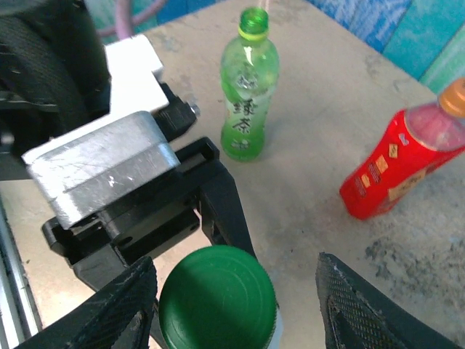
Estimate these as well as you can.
Going straight to the green bottle at (247, 102) from the red bottle at (396, 163), does the wrist move toward the image's right or left side?

left

Reading the image from its right edge, does the red bottle at (396, 163) come later than the green bottle at (247, 102)?

no

Rotating the picture 90 degrees counterclockwise, which would sit farther right, the red bottle at (396, 163) or the green bottle at (247, 102)?

the red bottle

Trimming the image upward from its lower edge, which of the red bottle at (396, 163) or the green bottle at (247, 102) is the last to be trimmed off?

the green bottle

